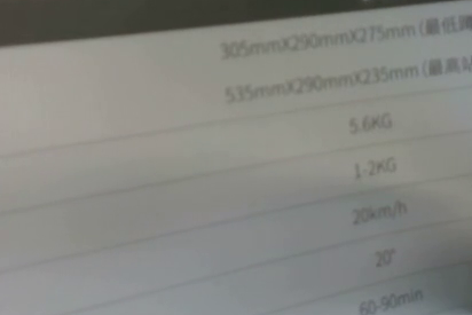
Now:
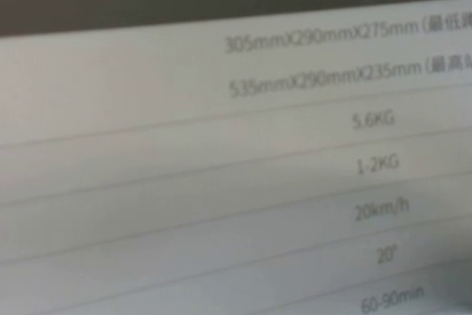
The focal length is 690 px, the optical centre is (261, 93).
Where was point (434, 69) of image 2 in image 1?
[431, 72]
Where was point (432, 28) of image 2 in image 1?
[429, 31]
